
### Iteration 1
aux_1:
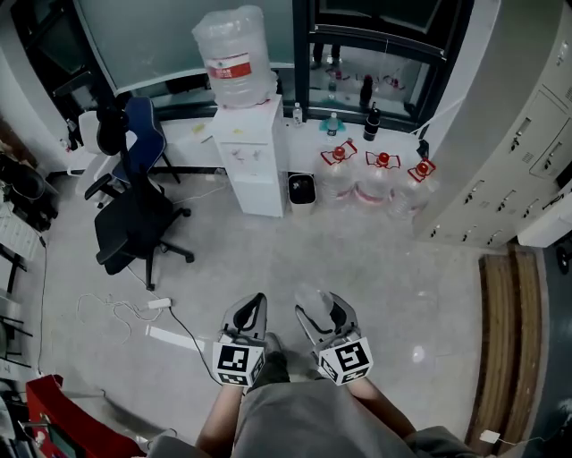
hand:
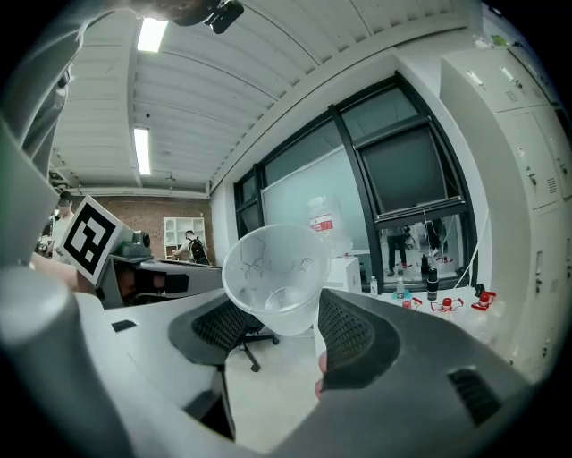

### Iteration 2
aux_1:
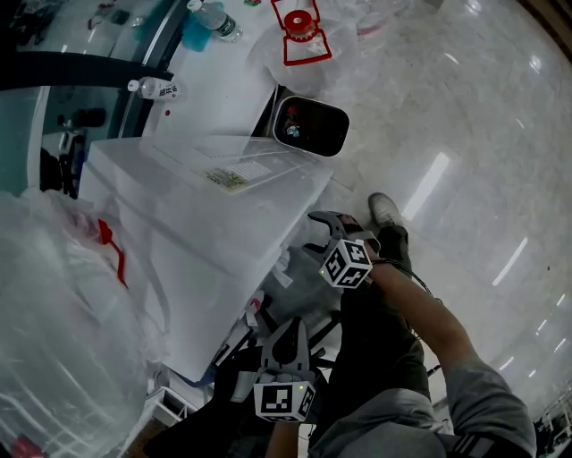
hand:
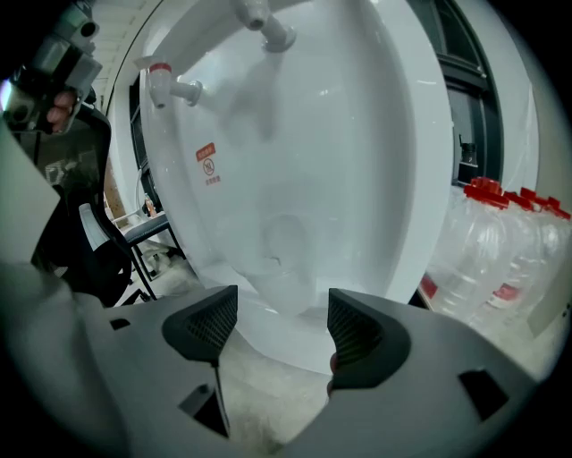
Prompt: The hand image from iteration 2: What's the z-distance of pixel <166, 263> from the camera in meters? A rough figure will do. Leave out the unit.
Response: 1.1

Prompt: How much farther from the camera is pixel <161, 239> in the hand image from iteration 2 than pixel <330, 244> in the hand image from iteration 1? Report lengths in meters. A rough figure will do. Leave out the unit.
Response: 0.4

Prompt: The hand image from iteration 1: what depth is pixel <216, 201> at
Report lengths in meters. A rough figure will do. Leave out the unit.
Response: 3.3

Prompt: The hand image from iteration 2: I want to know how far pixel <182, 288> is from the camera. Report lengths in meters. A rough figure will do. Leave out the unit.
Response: 0.7

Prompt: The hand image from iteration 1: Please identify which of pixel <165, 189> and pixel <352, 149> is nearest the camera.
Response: pixel <352, 149>

